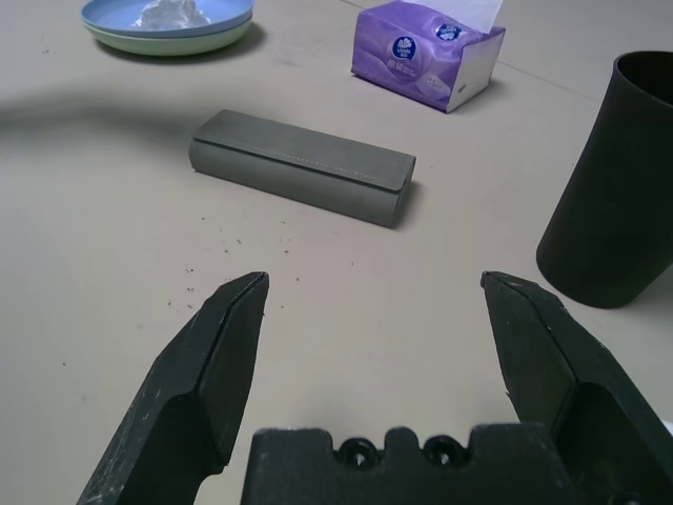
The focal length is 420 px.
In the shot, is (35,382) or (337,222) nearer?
(35,382)

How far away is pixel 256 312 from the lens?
11.0 cm

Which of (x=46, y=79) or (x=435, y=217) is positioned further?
(x=46, y=79)

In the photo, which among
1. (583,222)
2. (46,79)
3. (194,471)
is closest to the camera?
(194,471)

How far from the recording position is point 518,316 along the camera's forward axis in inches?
3.95

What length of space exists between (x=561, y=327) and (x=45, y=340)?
0.208m

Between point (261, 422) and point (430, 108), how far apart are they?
12.91 inches

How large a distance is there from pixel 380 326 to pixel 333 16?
523 millimetres

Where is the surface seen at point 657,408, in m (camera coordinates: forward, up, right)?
(0.188, -0.072, 0.149)

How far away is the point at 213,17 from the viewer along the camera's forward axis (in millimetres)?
499

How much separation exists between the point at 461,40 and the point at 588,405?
35.7cm

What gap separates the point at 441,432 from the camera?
0.174 meters

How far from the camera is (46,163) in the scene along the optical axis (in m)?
0.285

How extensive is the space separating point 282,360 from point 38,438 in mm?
99

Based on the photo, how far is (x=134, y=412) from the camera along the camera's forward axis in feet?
0.233

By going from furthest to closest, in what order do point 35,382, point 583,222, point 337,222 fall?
point 337,222 → point 583,222 → point 35,382

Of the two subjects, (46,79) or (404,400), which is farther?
(46,79)

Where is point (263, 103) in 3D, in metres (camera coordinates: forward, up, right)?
(0.376, 0.135, -0.062)

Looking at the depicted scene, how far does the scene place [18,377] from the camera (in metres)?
0.174

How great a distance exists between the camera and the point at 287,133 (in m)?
0.288

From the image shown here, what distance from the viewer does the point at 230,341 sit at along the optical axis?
93 millimetres

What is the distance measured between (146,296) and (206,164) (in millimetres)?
112

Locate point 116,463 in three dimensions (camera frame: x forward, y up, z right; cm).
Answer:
(6.3, -3.3, -3.3)
